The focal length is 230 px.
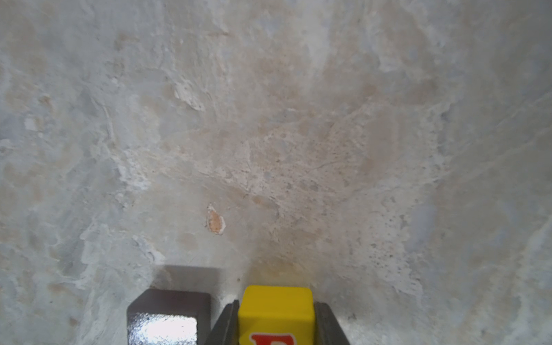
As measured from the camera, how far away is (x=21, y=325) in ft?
0.375

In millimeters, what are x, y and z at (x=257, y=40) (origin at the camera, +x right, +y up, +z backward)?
(-8, 51, -98)

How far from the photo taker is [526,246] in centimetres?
9.5

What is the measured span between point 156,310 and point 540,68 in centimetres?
17.7

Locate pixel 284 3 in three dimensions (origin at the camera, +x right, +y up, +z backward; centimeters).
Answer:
(0.4, 6.4, -9.6)

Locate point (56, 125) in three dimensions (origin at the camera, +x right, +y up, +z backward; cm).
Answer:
(-10.1, 2.0, -10.7)

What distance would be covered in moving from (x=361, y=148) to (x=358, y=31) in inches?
1.73

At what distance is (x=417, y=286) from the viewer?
99mm

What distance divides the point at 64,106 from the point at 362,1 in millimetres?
135

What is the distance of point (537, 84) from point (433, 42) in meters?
0.043

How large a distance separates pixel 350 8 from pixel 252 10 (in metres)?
0.039

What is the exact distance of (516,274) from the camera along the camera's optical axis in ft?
0.313

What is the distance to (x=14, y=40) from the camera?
4.15 inches

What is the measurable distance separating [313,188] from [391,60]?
2.28 inches

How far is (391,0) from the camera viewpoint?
0.307 feet

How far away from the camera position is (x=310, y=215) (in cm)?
10.0

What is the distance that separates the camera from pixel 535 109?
92 millimetres

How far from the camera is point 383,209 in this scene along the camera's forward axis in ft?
0.322
